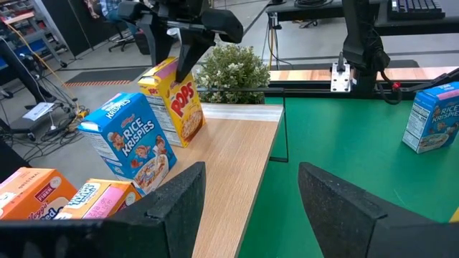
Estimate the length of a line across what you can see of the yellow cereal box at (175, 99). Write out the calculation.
Actual size ≈ 12.8 cm
Endpoints: (157, 65), (195, 135)
Size in pixels = √((195 − 157)² + (135 − 65)²) = 80 px
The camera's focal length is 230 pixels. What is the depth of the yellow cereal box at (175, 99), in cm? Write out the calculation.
Depth = focal length × actual size ÷ size in pixels = 230 × 12.8 ÷ 80 = 36.8 cm
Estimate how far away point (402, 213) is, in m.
0.060
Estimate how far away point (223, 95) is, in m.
0.464
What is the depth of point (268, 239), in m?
0.385
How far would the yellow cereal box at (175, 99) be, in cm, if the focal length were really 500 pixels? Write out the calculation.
Depth = focal length × actual size ÷ size in pixels = 500 × 12.8 ÷ 80 = 80.0 cm
